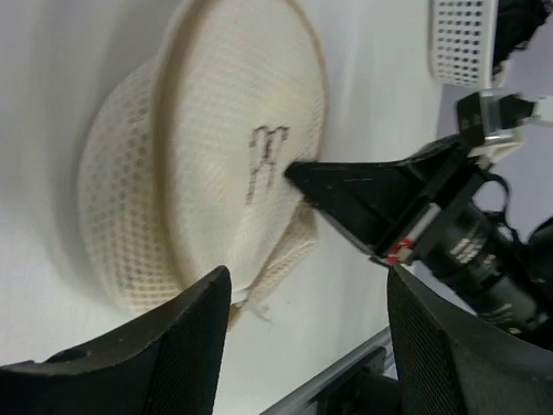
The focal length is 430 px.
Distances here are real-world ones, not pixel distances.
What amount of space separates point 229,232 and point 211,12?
0.091 m

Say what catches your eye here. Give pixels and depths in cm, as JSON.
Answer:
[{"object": "bag", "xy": [215, 152], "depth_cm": 17.7}]

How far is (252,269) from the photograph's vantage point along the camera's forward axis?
0.242 metres

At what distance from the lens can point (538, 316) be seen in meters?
0.287

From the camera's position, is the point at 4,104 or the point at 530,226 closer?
the point at 4,104

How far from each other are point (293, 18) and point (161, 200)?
0.126m

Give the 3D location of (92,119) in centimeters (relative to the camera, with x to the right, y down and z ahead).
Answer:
(-8.1, -3.9, 19.8)

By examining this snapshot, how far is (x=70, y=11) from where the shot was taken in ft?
0.602

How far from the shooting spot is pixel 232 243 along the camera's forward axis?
207 mm

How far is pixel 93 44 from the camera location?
0.635ft

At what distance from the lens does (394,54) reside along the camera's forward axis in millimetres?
496

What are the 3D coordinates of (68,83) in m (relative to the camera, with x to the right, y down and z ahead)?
(-0.086, -0.051, 0.187)

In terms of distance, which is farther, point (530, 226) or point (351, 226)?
point (530, 226)

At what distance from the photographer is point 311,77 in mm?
256

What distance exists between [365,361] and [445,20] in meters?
0.464

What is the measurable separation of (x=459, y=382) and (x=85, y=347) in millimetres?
69

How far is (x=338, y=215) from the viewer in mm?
293

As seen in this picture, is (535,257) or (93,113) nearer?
(93,113)
